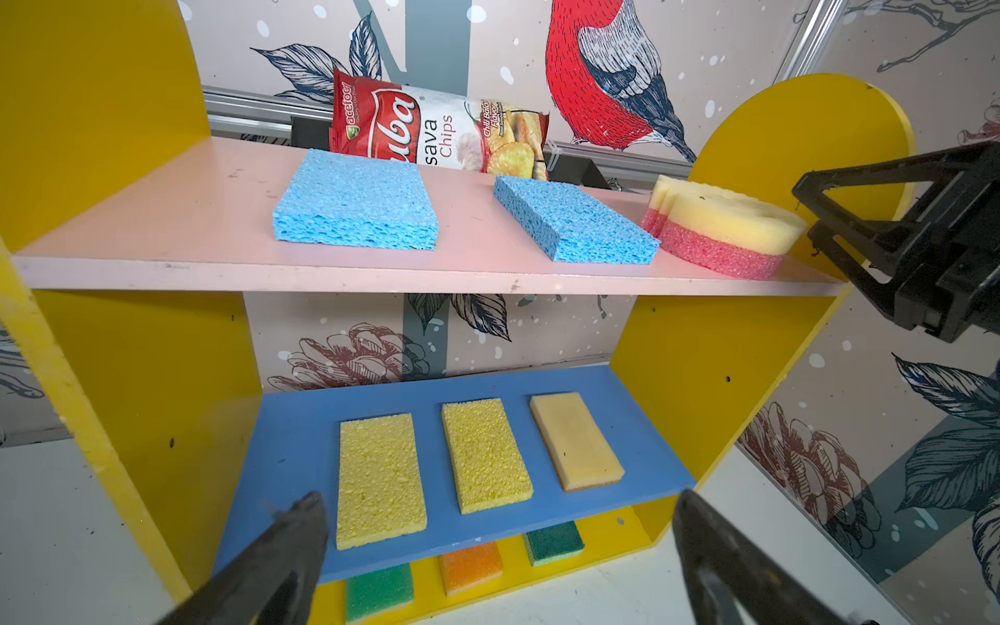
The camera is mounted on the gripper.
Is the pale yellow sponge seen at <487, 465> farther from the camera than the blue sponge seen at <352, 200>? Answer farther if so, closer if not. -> farther
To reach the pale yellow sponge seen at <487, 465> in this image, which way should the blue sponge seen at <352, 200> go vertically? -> down
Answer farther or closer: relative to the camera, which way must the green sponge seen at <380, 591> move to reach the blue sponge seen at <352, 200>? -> closer
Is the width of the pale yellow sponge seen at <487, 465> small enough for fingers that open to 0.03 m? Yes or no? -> no
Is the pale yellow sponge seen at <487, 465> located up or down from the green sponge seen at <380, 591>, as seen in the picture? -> up
